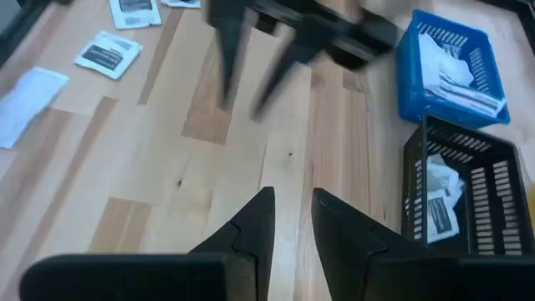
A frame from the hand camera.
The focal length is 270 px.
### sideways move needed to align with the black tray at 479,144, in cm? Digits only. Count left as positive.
-22

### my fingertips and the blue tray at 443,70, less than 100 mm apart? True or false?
false

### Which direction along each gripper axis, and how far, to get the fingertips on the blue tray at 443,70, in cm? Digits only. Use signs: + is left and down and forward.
[-21, -3, 26]

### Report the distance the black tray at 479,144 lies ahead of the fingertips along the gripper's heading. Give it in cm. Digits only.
19

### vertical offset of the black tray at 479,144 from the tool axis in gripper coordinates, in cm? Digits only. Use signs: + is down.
4

